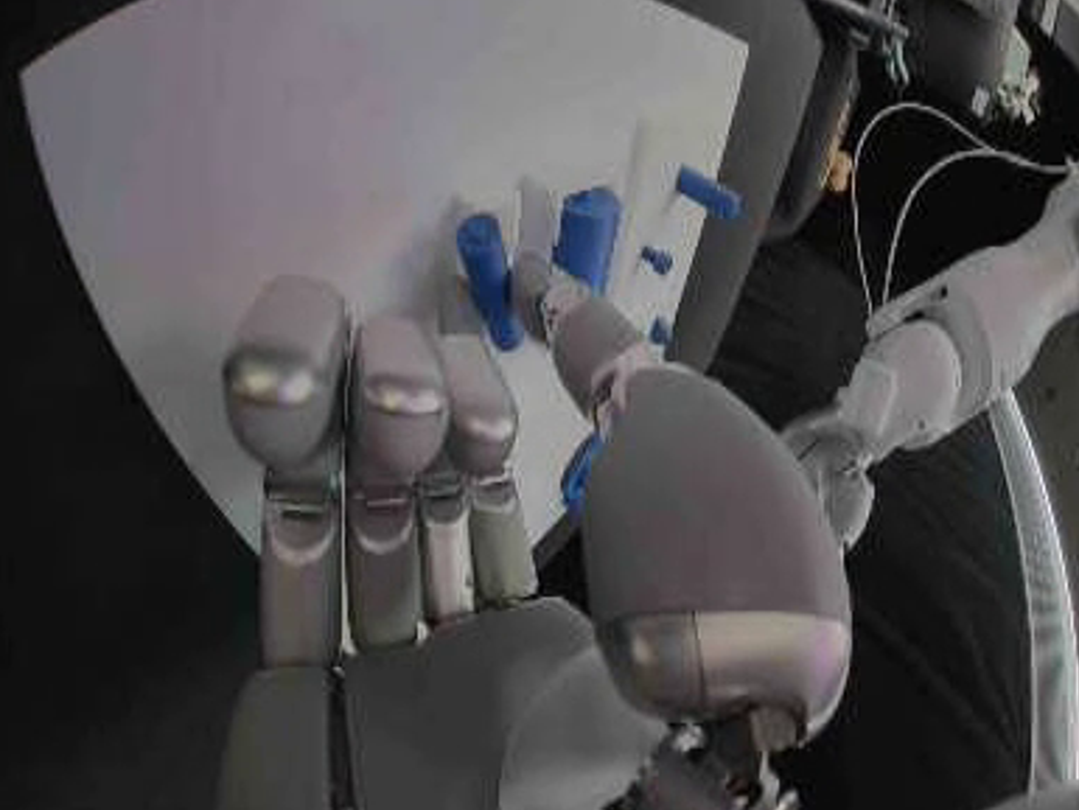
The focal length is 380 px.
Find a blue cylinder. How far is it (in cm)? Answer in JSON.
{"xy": [589, 220], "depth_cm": 14.0}
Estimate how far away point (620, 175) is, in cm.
18.4
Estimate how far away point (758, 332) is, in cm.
160.0
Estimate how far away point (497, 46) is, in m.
0.104
